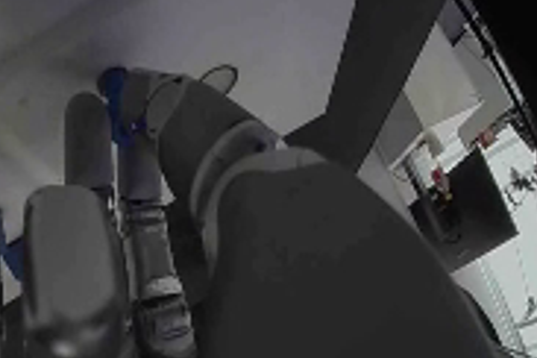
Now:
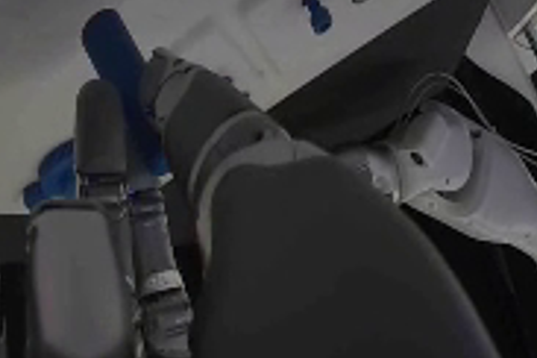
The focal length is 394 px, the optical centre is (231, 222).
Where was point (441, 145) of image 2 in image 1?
hidden
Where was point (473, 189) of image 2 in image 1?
hidden
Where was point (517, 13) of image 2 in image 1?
[398, 148]
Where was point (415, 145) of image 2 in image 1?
hidden
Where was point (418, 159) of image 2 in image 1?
hidden
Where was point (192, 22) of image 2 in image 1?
out of view
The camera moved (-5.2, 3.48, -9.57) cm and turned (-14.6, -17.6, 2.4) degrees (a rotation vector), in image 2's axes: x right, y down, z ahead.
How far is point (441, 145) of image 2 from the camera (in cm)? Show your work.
In image 1: hidden, so can't triangulate
Estimated depth ≈ 41.7 cm
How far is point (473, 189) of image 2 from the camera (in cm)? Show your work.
In image 1: hidden, so can't triangulate
Estimated depth ≈ 46.0 cm
